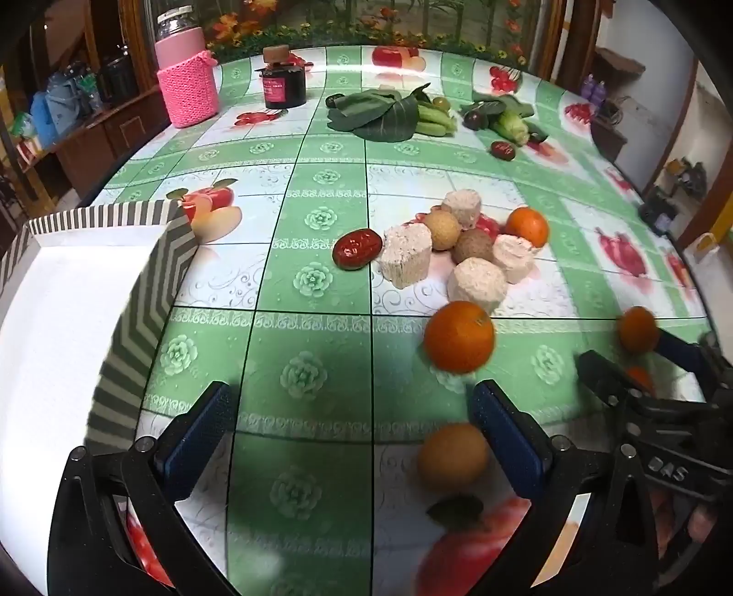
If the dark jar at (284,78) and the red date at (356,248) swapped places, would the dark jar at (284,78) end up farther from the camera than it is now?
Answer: no
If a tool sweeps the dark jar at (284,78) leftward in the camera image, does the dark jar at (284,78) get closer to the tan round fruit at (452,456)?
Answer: no
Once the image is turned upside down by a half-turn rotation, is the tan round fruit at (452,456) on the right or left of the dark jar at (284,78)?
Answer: left
